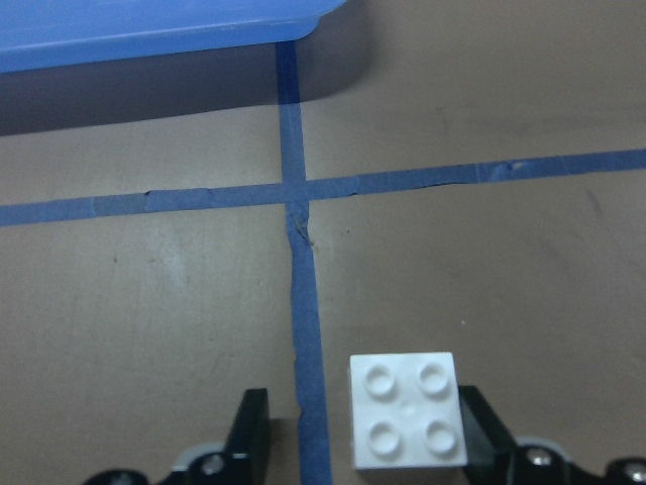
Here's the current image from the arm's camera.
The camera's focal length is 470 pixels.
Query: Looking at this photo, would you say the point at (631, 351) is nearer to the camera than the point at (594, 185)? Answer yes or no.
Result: yes
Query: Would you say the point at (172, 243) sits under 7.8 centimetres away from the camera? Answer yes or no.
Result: no
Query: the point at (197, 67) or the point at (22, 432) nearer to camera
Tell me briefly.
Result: The closer one is the point at (22, 432).
